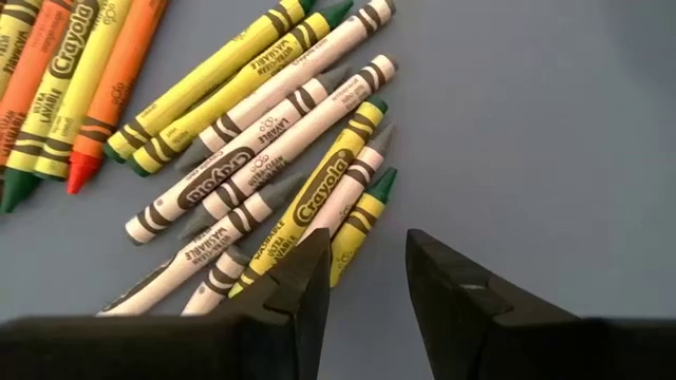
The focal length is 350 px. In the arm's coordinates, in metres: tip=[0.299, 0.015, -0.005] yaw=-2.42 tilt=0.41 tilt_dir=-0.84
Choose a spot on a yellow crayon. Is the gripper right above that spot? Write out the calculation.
Yellow crayon: at (285, 235)
Going straight down, the gripper lands at: (370, 244)
Error right in the picture ≈ -0.028 m
Error up in the picture ≈ 0.003 m
Picture right, in the arm's axes = (cos(yaw), sin(yaw)) = (cos(-2.42), sin(-2.42)) = (-0.751, -0.661)
Picture up, in the arm's axes = (-sin(yaw), cos(yaw)) = (0.661, -0.751)
Move = error right × picture right + error up × picture up = -0.028 × (-0.751, -0.661) + 0.003 × (0.661, -0.751) = (0.023, 0.016) m
Goal = tip + move = (0.299, 0.015) + (0.023, 0.016) = (0.322, 0.031) m
Length of the move = √(0.023² + 0.016²) = 0.028 m
Lined up (within 0.02 m)? 0.028 ≥ 0.02, so no
